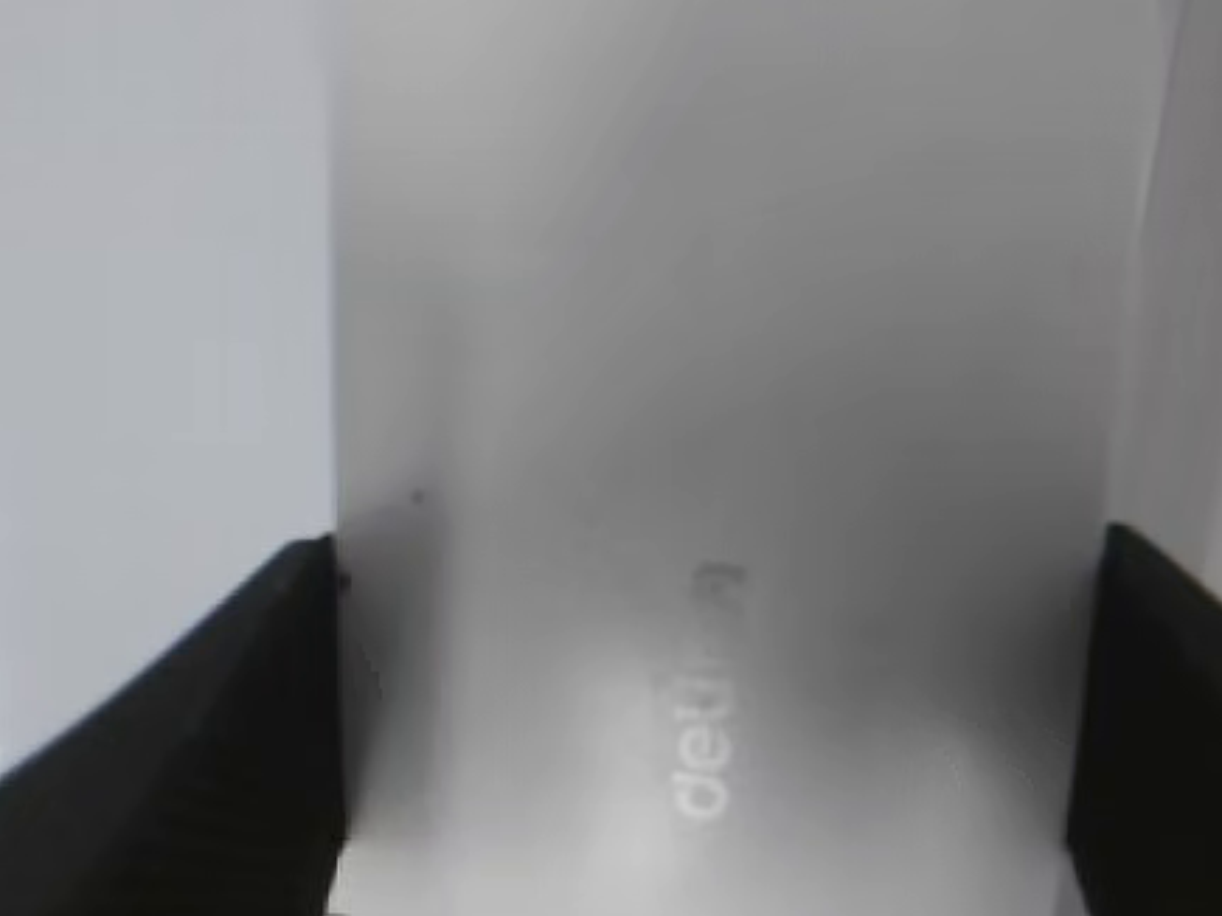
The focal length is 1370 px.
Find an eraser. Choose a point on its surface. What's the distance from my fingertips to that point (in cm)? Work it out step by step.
Where the fingertips would meet: pixel (704, 623), depth ≈ 12.1 cm
Eraser: pixel (728, 273), depth ≈ 10.7 cm
Forward = object depth - fingertip depth = 10.7 - 12.1 = -1.4 cm
Right of the fingertips ≈ 0.2 cm
Down from the fingertips ≈ -3.0 cm
Total distance = √(forward² + right² + down²) = √((-1.4)² + 0.2² + (-3.0)²) = 3.3 cm
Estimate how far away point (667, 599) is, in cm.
11.3
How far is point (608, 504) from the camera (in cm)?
11.1
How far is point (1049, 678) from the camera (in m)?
0.115
